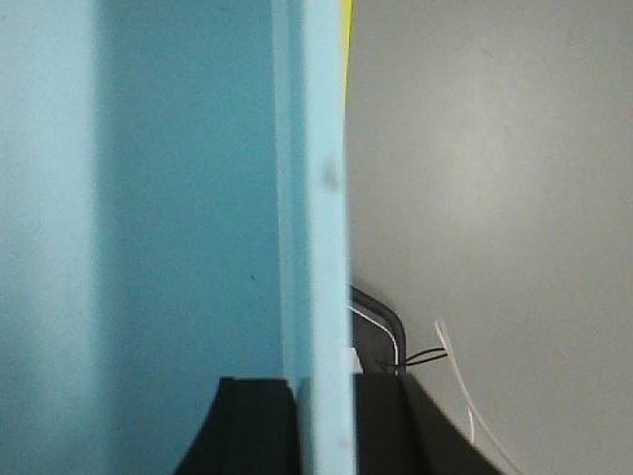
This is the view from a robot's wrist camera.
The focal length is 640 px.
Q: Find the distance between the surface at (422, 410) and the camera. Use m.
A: roughly 0.100 m
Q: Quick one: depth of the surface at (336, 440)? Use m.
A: roughly 0.089 m
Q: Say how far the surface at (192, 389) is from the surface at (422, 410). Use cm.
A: roughly 11.1 cm
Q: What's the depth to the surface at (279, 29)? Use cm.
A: roughly 18.9 cm
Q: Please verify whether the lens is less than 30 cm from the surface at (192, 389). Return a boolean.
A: true
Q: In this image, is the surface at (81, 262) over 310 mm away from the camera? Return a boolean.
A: false
